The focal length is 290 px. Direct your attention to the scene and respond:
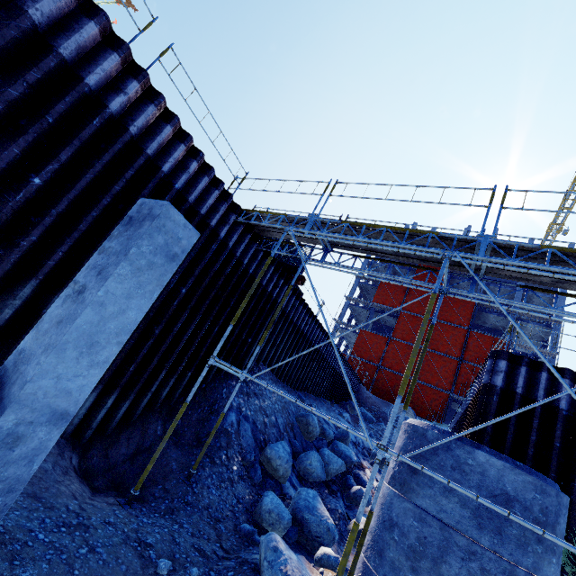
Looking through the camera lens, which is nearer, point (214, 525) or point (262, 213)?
point (214, 525)

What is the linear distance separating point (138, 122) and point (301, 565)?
9314 mm

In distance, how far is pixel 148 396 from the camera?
8.11m

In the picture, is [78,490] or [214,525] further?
[214,525]

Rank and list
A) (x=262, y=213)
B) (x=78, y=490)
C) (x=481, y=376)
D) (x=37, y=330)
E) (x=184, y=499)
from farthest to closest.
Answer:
1. (x=481, y=376)
2. (x=262, y=213)
3. (x=184, y=499)
4. (x=78, y=490)
5. (x=37, y=330)

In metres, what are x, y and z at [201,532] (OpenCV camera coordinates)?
(-1.75, 4.92, 5.80)

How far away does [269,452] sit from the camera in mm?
8859

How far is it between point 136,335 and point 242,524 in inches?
203

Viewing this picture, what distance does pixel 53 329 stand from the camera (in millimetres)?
2908

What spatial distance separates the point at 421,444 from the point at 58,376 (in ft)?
22.7

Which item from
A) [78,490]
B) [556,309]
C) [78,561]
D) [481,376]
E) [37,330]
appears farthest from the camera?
[481,376]

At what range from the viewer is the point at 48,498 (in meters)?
4.89

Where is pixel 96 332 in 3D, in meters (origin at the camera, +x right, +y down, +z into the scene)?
(-2.01, 0.47, 3.03)

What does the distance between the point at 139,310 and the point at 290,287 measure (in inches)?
224

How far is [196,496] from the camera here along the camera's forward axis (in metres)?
6.74

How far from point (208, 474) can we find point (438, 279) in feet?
24.0

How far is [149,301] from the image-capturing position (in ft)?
11.3

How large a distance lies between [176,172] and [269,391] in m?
8.99

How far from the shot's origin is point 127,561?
4316 millimetres

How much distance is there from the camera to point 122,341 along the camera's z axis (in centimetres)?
329

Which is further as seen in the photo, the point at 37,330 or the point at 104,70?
the point at 104,70

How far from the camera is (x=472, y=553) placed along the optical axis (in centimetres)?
512

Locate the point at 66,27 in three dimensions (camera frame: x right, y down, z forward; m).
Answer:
(-3.89, -4.57, 5.05)
